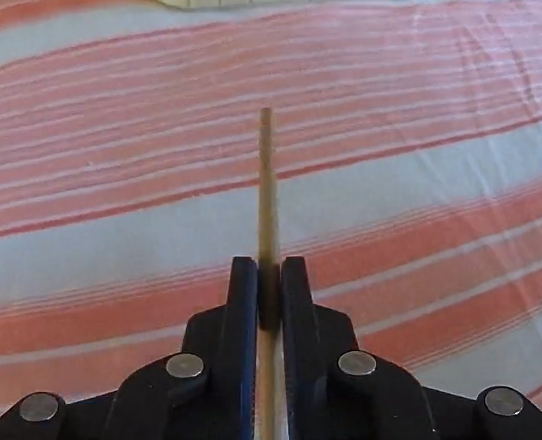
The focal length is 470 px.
In the comparison between pixel 353,169 and pixel 234,375, the closer to the camera is pixel 234,375.
The picture puts pixel 325,298 at a depth of 16.1 cm.
Of the two, pixel 533,12 and pixel 108,199, the one nearest the camera is pixel 108,199.
Of pixel 55,313 and pixel 0,41, the one sitting further away is pixel 0,41.
The Euclidean distance from pixel 0,41 to pixel 108,199 measures 10.6 cm.
